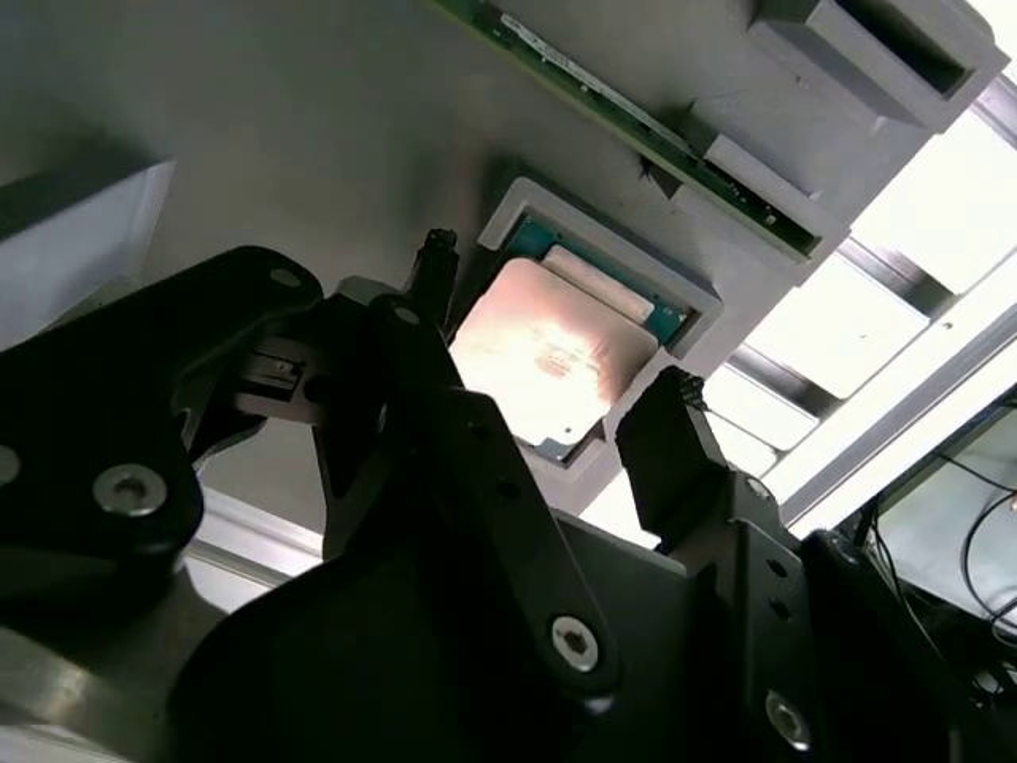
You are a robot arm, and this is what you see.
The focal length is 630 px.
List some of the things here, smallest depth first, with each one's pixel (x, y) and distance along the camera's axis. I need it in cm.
green RAM stick: [542, 61], 11.5 cm
gray square holder: [571, 485], 19.1 cm

